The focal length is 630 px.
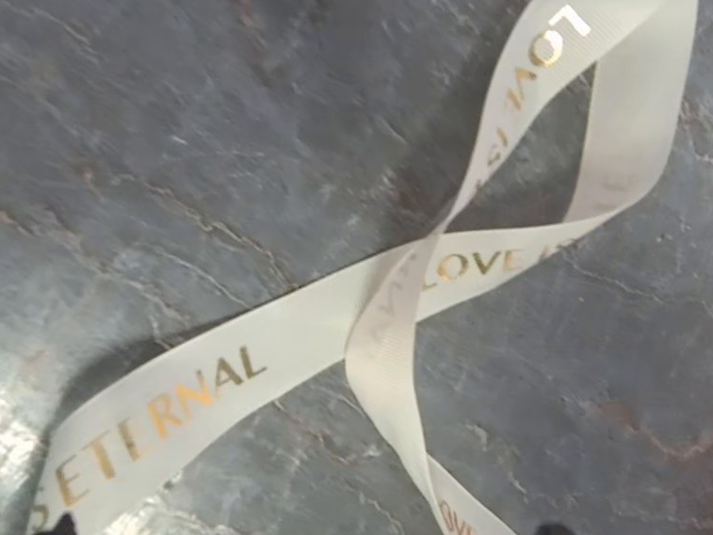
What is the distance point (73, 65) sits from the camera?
13.4cm

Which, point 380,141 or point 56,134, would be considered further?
point 380,141

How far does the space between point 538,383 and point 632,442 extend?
64 millimetres

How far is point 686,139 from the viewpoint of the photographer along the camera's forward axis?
0.241m

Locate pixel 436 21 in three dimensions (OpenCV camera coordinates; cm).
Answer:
(2.2, -6.5, 17.7)

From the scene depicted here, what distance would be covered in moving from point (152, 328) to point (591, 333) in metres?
0.161

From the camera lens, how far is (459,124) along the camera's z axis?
7.49 inches

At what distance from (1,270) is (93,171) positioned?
0.030m

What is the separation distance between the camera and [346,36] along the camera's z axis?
16.5 centimetres

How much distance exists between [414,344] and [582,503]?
0.377 feet

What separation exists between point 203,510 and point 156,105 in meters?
0.109

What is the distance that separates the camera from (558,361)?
0.241m

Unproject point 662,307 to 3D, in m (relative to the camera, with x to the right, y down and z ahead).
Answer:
(0.115, 0.013, 0.261)

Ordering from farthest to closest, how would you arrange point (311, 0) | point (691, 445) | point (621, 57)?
point (691, 445), point (621, 57), point (311, 0)

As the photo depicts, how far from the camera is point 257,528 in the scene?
197 millimetres

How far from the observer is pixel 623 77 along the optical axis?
0.677 feet

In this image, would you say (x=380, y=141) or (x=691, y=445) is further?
(x=691, y=445)

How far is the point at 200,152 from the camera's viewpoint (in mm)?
154

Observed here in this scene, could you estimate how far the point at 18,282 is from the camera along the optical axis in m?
0.141

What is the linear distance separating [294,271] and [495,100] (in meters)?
0.076

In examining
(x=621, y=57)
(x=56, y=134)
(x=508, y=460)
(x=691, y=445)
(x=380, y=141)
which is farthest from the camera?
(x=691, y=445)

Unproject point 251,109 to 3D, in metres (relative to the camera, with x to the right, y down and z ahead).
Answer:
(-0.027, -0.038, 0.158)

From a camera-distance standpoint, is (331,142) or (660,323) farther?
(660,323)
